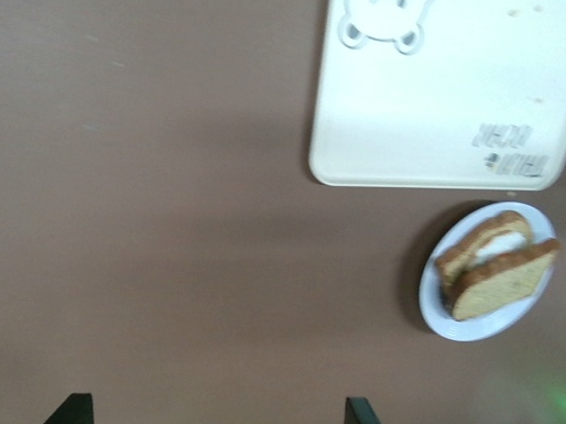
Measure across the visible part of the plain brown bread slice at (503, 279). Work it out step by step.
Real size ≈ 14.8 cm
Opposite edges: (447, 303), (554, 259)
Apparent size = √((554 - 447)² + (303 - 259)²) = 116 px
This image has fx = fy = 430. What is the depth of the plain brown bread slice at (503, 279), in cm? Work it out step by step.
Depth = focal length · real size / apparent size = 430 · 14.8 / 116 = 54.9 cm
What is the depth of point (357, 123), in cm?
51.0
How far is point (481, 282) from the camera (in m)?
0.55
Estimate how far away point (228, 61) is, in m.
0.45
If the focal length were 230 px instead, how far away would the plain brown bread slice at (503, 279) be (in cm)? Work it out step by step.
Depth = focal length · real size / apparent size = 230 · 14.8 / 116 = 29.3 cm
